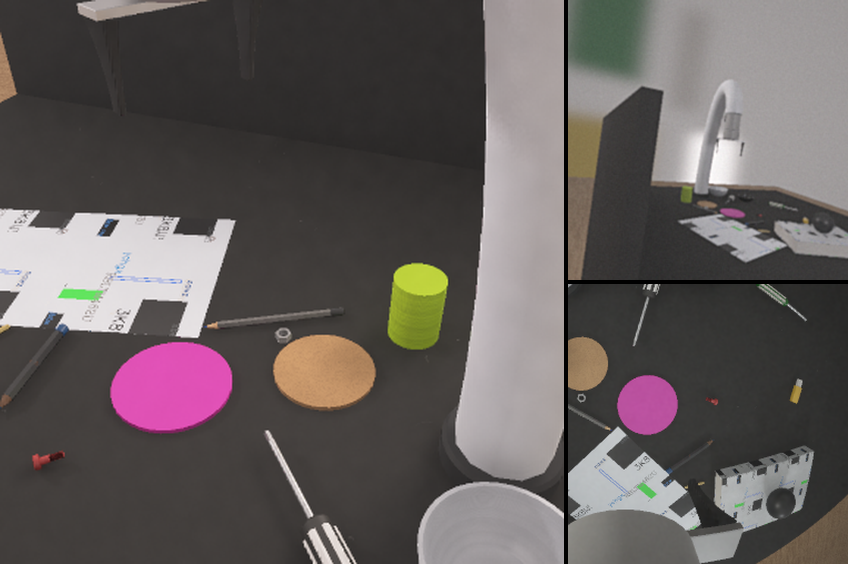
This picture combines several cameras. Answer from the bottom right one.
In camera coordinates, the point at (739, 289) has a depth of 39.1 centimeters.
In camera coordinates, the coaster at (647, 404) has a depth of 38.3 centimeters.
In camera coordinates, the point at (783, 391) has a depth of 48.6 centimeters.
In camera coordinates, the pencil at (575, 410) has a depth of 33.7 centimeters.
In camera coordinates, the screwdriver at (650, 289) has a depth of 31.4 centimeters.
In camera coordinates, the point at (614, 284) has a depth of 30.9 centimeters.
